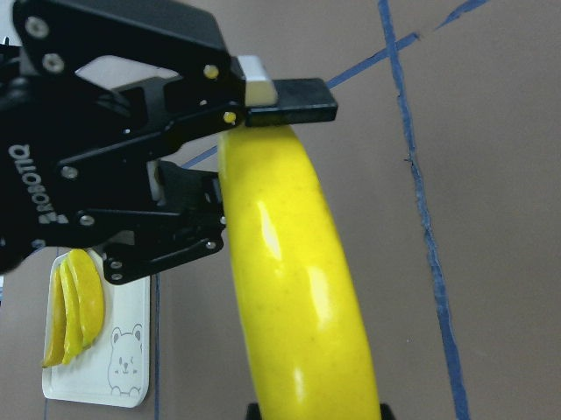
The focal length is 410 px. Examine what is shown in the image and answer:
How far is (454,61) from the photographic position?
33.1 cm

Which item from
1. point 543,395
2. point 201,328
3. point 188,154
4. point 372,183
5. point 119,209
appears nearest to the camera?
point 119,209

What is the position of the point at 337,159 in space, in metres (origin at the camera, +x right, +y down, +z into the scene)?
(0.055, -0.048, 0.396)

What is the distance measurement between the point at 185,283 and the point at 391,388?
30.4 centimetres

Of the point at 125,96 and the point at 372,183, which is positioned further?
the point at 372,183

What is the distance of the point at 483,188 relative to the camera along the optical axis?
0.300 meters

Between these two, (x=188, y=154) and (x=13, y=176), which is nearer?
(x=13, y=176)

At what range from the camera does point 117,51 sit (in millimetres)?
111

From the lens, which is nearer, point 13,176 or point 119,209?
point 13,176

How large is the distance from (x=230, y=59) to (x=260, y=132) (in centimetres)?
3.2

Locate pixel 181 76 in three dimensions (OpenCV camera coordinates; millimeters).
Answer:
(-31, -41, 126)

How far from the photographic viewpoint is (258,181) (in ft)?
0.451

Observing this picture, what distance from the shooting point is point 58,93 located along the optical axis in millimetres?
116

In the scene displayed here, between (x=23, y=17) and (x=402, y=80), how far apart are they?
1.051 feet

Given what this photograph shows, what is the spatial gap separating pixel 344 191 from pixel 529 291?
171mm

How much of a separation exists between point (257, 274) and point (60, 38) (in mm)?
84

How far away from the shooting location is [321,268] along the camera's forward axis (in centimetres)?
12.3

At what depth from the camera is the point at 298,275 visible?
12.0 centimetres

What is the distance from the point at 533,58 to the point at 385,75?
0.121 m

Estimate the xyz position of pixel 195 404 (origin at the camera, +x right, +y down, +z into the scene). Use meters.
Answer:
(-0.102, 0.232, 0.478)

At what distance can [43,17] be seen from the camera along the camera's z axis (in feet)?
0.328

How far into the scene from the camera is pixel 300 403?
0.110 metres

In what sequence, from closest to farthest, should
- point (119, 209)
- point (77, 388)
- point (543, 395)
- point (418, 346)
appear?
point (119, 209) < point (543, 395) < point (418, 346) < point (77, 388)
